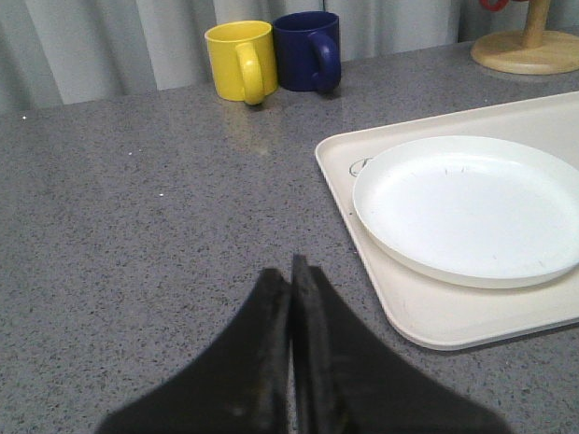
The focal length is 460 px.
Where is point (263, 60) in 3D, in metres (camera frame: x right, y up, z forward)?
(-0.033, 0.200, 0.577)

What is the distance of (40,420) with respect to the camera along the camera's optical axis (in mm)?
275

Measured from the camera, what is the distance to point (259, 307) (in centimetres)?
9.8

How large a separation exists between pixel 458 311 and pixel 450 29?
20.57 inches

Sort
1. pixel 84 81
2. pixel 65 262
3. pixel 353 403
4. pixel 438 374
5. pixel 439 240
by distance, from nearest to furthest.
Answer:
pixel 353 403
pixel 438 374
pixel 439 240
pixel 65 262
pixel 84 81

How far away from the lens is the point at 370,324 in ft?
1.00

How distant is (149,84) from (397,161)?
429mm

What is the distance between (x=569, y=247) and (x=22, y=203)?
484mm

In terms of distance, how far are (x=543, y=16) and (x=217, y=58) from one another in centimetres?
42.7

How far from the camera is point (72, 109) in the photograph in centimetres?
63.9

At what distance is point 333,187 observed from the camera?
42.4 cm

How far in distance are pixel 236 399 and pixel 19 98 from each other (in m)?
0.76

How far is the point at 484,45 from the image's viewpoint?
0.64m

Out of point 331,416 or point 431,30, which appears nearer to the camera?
point 331,416

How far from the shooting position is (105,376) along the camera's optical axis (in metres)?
0.29

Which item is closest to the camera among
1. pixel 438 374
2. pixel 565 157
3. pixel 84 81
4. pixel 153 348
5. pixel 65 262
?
pixel 438 374

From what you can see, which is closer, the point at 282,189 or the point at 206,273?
the point at 206,273

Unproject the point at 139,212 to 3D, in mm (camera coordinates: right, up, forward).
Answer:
(-139, 5, 427)

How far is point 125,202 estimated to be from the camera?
1.454 ft

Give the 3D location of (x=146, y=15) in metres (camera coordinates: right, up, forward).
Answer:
(-0.192, 0.270, 0.603)

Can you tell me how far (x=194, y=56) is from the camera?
65.6 centimetres

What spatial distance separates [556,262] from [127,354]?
29.6cm

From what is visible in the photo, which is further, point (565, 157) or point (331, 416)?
point (565, 157)
